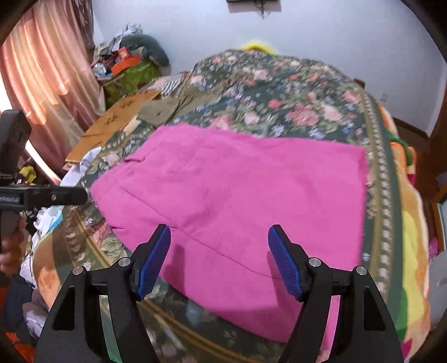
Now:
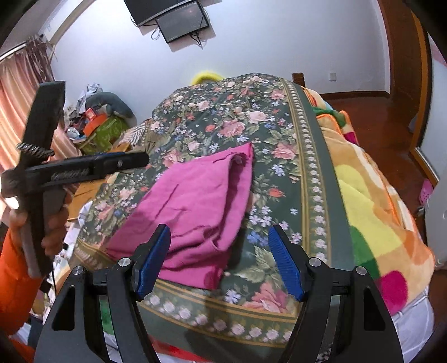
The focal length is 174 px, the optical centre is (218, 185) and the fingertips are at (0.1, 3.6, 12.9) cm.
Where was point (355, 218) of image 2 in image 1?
[407, 280]
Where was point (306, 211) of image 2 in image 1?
[375, 259]
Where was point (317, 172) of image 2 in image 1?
[389, 213]
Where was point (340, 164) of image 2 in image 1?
[405, 211]
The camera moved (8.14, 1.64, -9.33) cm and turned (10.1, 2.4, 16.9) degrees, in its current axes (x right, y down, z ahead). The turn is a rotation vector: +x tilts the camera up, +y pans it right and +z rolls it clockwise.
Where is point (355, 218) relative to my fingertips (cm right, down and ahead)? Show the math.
Match in image 1: (407, 280)
Lens distortion: too large to triangulate
Depth ≈ 17.4 cm
Right of the camera ≈ 18.3 cm
Down from the camera ≈ 4.5 cm
From the fingertips = (right, down, depth) − fingertips = (18.3, 4.5, 17.4) − (0.1, 3.6, 12.9) = (18.2, 0.9, 4.5) cm
If I closed now, would that point be between the fingertips? no
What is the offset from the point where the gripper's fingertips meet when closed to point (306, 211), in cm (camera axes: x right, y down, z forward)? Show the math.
Match in image 1: (375, 259)
Lens distortion: too large to triangulate
Depth ≈ 21.5 cm
Right of the camera ≈ 12.2 cm
Down from the camera ≈ 3.6 cm
From the fingertips = (right, down, depth) − fingertips = (12.2, 3.6, 21.5) − (0.1, 3.6, 12.9) = (12.1, 0.0, 8.6) cm
If I closed now, would that point be between the fingertips? no
